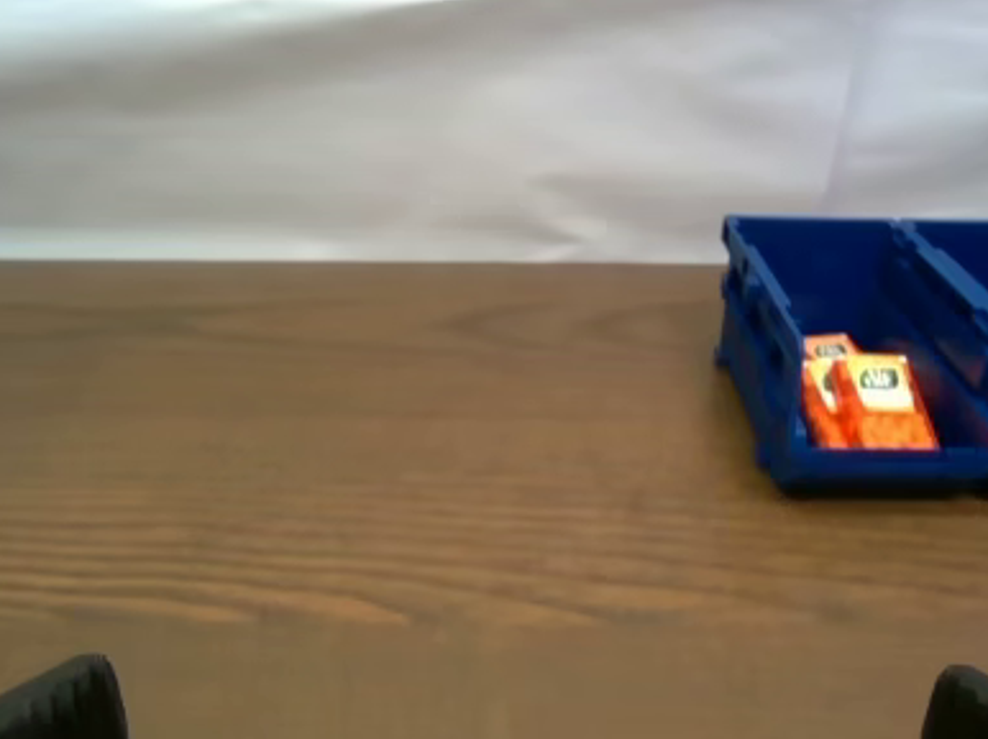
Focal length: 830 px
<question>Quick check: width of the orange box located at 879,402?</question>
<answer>3.7 cm, roughly.</answer>
